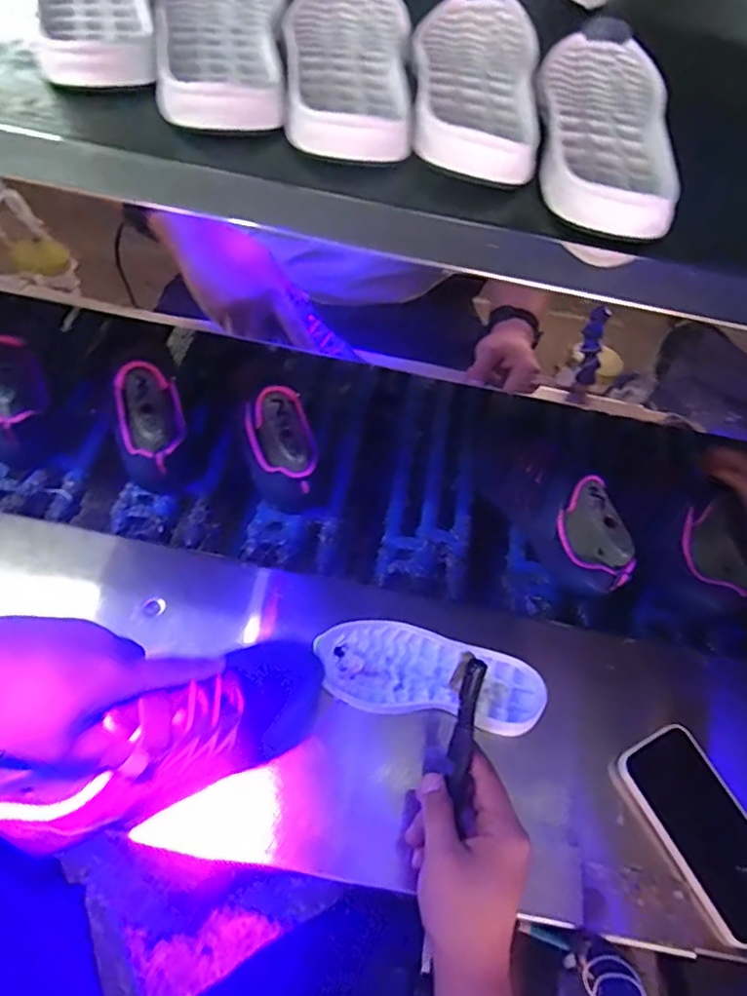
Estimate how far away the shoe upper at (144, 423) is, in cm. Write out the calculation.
Endpoints: (141, 358), (157, 487)
True size ≈ 13.1 cm
Size in pixels = √((157 - 141)² + (487 - 358)²) = 130 px
Focal length ≈ 610 px
Depth = focal length · true size / size in pixels = 610 · 13.1 / 130 = 61.5 cm
